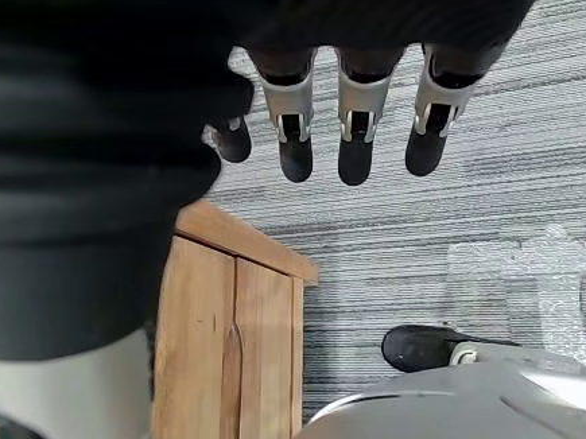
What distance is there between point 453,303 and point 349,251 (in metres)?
0.176

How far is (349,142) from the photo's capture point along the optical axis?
177mm

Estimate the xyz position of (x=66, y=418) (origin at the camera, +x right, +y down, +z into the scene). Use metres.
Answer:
(-0.034, 0.030, 0.060)

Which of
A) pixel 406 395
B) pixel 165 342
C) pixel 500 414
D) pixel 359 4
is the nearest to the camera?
pixel 359 4

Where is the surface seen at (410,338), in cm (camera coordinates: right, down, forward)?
(16.9, 17.2, 57.1)

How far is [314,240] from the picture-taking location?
0.673 m

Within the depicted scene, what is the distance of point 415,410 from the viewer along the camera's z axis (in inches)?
5.44

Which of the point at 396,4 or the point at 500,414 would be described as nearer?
the point at 396,4

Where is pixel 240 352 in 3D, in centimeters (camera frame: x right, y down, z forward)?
(-5.1, 12.8, 38.5)

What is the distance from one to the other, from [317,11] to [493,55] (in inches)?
2.41

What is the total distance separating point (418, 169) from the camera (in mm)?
180

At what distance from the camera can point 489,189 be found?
2.010 feet

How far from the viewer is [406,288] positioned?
0.613 meters

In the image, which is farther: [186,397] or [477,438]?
[186,397]

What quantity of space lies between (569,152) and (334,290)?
402mm

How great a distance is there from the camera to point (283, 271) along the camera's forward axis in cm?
50.4

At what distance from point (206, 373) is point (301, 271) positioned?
255 millimetres

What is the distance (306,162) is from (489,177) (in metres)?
0.522

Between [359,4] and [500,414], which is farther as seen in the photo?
[500,414]

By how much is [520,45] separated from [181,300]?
0.658m

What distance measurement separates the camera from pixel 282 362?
48.2 centimetres

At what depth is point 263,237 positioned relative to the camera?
452mm

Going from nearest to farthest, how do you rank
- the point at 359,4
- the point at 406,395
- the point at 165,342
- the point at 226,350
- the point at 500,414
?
the point at 359,4 < the point at 500,414 < the point at 406,395 < the point at 165,342 < the point at 226,350
